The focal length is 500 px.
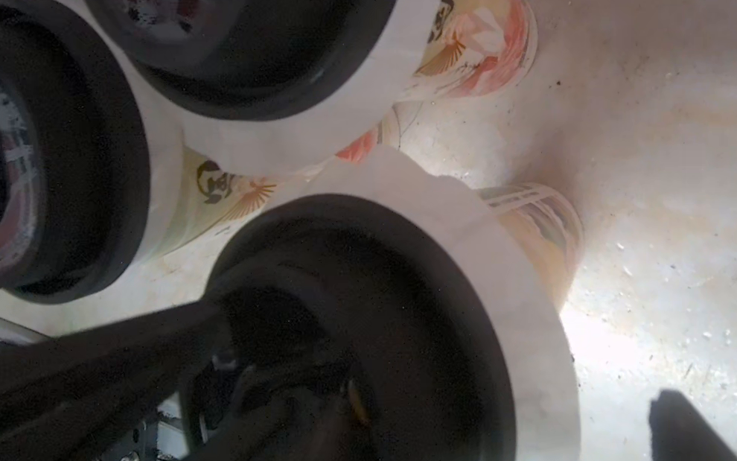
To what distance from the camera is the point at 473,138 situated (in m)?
0.284

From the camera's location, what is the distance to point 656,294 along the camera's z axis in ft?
0.795

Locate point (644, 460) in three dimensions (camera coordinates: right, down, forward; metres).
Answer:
(0.149, 0.117, 0.261)

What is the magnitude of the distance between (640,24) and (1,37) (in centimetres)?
24.7

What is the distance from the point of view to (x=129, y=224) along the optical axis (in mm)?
173

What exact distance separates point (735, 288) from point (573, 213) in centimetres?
8.8

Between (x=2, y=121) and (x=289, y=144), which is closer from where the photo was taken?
(x=289, y=144)

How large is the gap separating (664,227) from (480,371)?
0.611ft

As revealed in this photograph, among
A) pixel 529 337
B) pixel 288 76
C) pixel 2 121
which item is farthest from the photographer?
pixel 2 121

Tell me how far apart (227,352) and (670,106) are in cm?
21.9

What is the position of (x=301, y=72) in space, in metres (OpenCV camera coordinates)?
(-0.015, -0.035, 0.122)

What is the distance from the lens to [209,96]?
0.132m

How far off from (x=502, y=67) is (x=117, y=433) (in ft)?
0.589

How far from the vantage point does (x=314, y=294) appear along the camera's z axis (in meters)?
0.104

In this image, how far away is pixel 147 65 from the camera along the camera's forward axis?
0.422ft

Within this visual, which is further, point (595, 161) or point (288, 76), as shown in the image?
point (595, 161)

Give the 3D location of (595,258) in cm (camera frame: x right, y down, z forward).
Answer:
(12.3, 1.6, 25.7)

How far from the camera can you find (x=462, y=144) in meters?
0.289

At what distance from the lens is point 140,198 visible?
0.170m

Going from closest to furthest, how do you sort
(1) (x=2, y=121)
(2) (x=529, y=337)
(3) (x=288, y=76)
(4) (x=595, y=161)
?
(2) (x=529, y=337), (3) (x=288, y=76), (1) (x=2, y=121), (4) (x=595, y=161)

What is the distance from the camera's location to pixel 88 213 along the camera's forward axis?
167 mm

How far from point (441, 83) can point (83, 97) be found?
10.6 cm

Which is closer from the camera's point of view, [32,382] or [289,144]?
[32,382]
